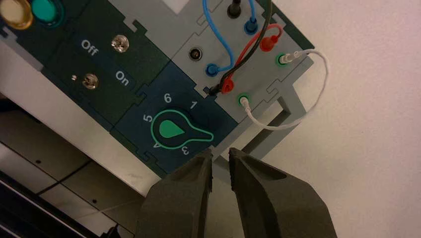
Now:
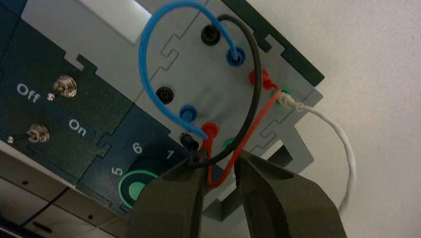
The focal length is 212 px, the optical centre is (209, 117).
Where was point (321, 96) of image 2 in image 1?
[313, 62]
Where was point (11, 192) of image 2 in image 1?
[24, 169]
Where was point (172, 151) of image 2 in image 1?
[195, 102]
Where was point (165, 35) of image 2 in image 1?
[201, 9]
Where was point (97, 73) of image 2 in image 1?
[146, 34]
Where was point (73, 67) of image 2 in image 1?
[128, 29]
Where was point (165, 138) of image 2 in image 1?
[191, 90]
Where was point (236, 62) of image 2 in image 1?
[251, 32]
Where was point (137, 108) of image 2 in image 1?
[172, 64]
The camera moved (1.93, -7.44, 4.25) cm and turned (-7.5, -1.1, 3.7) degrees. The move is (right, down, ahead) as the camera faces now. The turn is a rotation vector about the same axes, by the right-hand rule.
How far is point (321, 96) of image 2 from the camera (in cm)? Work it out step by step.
Match in image 1: (313, 62)
Lens distortion: small
Without the rotation = (313, 62) rotated by (7.5, 1.1, -3.7) degrees = (318, 23)
Shift in y = 23 − 96 = -73 px
Pixels from centre = 23 − 117 = -94 px
Depth = (focal length × move down − pixels from centre × move ahead) ÷ shift = (212 × (-7.44) − (-94) × 4.25) ÷ (-73) = (-1577.28 − (-399.5)) ÷ (-73) = -1177.78 ÷ (-73) = 16.1 cm
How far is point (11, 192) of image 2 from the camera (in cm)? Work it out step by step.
Match in image 1: (24, 169)
Lens distortion: small
Without the rotation = (24, 169) rotated by (7.5, 1.1, -3.7) degrees = (38, 151)
Shift in y = 151 − 192 = -41 px
Pixels from centre = 151 − 117 = 34 px
Depth = (focal length × move down − pixels from centre × move ahead) ÷ shift = (212 × (-7.44) − 34 × 4.25) ÷ (-41) = (-1577.28 − 144.5) ÷ (-41) = -1721.78 ÷ (-41) = 42.0 cm
